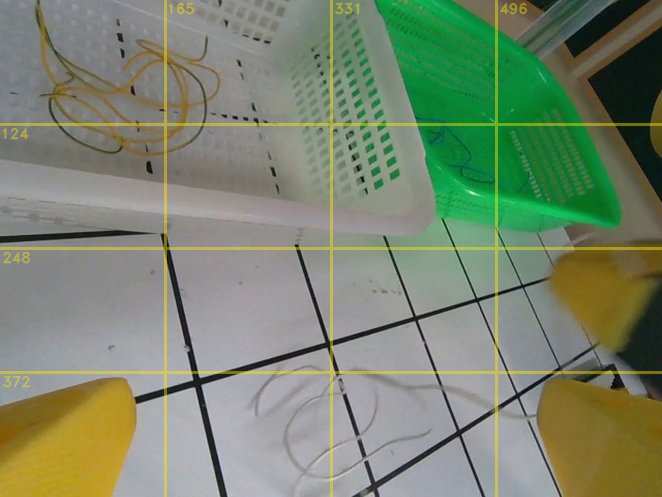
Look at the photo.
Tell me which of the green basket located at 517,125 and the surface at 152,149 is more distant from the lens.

The green basket located at 517,125

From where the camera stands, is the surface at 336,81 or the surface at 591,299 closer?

The surface at 591,299

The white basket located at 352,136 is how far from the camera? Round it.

32 centimetres

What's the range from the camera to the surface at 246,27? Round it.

36 centimetres

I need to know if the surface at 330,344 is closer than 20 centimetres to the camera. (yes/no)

No

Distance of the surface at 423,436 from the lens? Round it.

32 centimetres

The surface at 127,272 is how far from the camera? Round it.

24 centimetres

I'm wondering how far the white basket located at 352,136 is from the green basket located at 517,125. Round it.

40 centimetres

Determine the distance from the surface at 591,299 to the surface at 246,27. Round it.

35 centimetres

